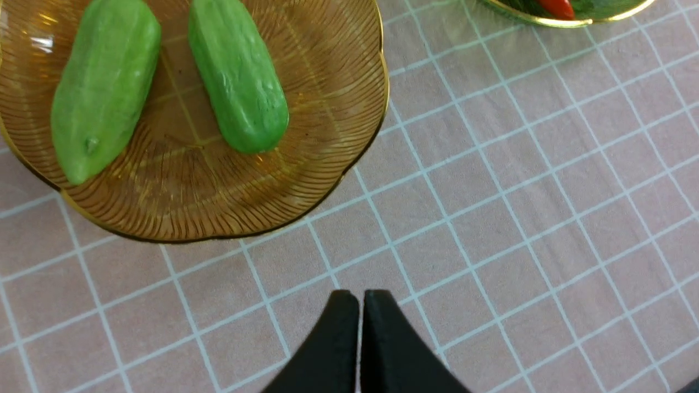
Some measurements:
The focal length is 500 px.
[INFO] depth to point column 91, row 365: 30 cm
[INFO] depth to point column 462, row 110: 39 cm
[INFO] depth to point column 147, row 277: 32 cm
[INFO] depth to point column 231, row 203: 33 cm
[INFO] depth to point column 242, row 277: 33 cm
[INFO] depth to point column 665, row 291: 38 cm
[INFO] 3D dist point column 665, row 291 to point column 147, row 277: 38 cm
